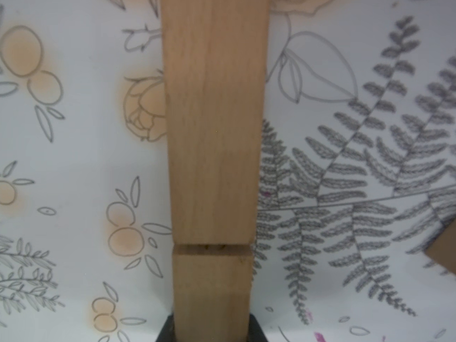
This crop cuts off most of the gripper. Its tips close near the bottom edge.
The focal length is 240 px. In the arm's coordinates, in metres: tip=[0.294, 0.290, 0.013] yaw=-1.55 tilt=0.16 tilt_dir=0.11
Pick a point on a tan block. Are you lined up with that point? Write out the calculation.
Tan block: at (212, 283)
Spot straight below the gripper: (209, 327)
Offset right in the image ≈ 0.001 m
Offset up in the image ≈ 0.029 m
Image right, in the arm's axes = (cos(yaw), sin(yaw)) = (cos(-1.55), sin(-1.55)) = (0.021, -1.000)
Image up, in the arm's axes = (-sin(yaw), cos(yaw)) = (1.000, 0.021)
Move = offset right * image right + offset up * image up = 0.001 * (0.021, -1.000) + 0.029 * (1.000, 0.021) = (0.029, 0.000) m
Target = tip + move = (0.294, 0.290) + (0.029, 0.000) = (0.323, 0.290) m
Distance to move = sqrt(0.029^2 + 0.000^2) = 0.029 m
Lined up (within 0.02 m)? 0.029 >= 0.02, so no
